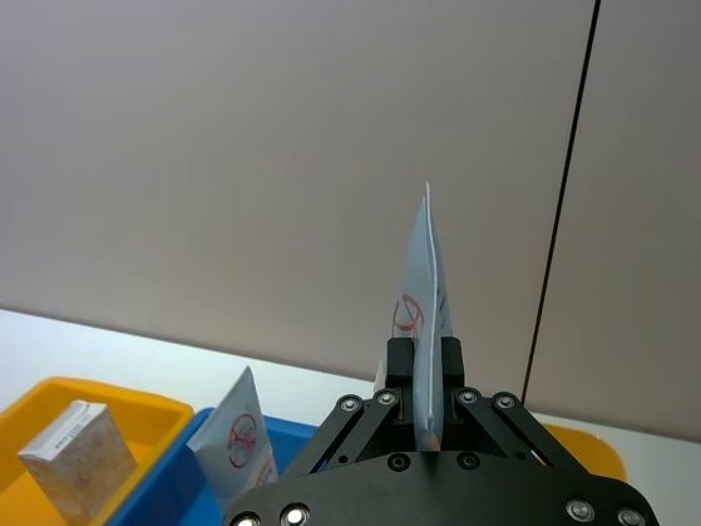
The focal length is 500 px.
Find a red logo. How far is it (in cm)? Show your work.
Pixel: (243, 428)
Edge pixels: (242, 414), (242, 467)
Size in the image = 467 - 414 = 53 px
Real size: about 3.6 cm
Depth = focal length * real size / size in the image = 500 * 3.6 / 53 = 34.0 cm
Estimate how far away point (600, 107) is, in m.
0.355
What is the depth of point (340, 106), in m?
0.403
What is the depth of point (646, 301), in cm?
43.3
